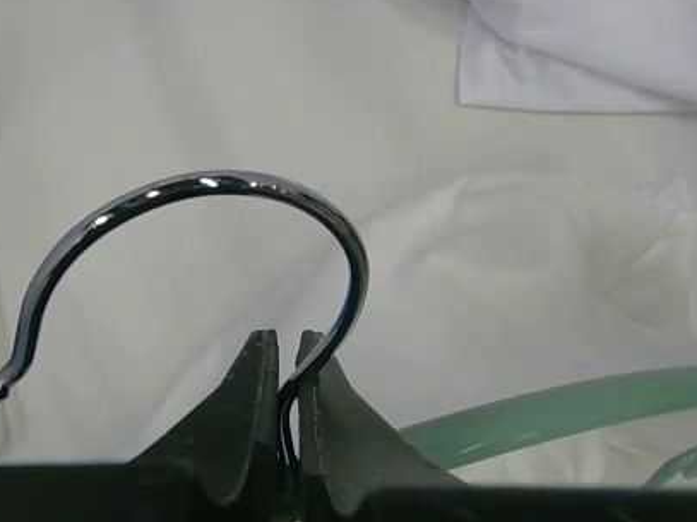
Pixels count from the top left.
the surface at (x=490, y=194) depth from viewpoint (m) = 0.373
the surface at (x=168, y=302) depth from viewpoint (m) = 0.345
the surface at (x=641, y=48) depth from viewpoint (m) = 0.375
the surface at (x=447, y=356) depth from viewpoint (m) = 0.315
